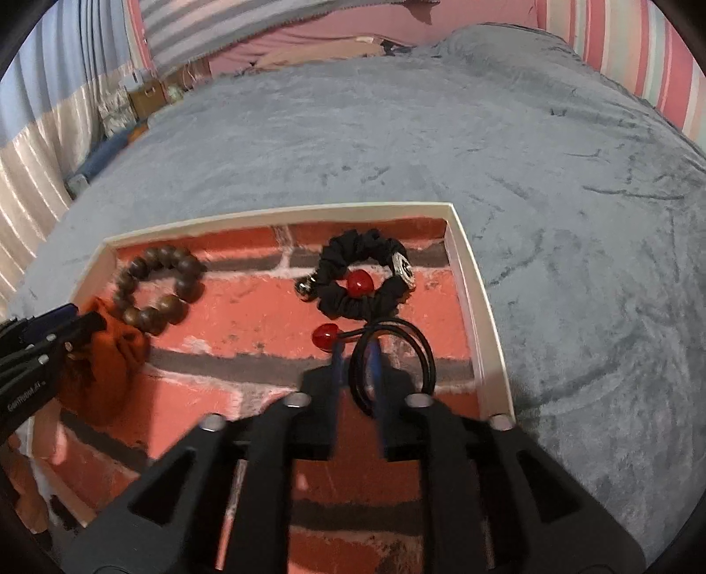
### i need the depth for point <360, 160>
~0.274 m

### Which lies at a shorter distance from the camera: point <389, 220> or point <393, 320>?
point <393, 320>

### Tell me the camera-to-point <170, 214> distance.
~0.263 m

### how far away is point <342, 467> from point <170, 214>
~0.310 m

